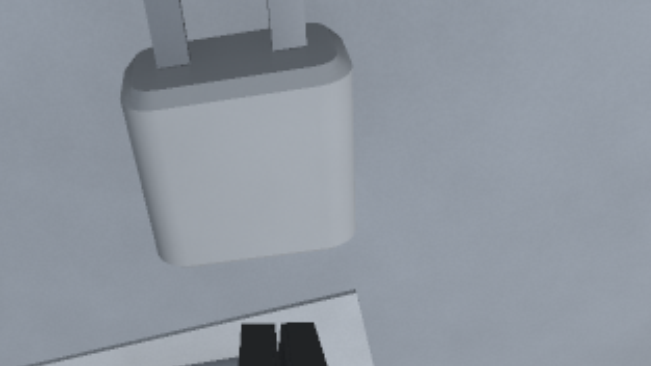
What's the distance to the surface at x=448, y=279 from the camera position in mm? Approx. 199 millimeters.
What's the z-distance of the plug @ x=242, y=127 from the camera in mm? Approx. 135 millimeters.
closer one? the surface at x=485, y=159 / the surface at x=138, y=59 The surface at x=138, y=59.
In the actual world, the surface at x=485, y=159 is how far from the surface at x=86, y=34 in mm? Approx. 94 millimeters.
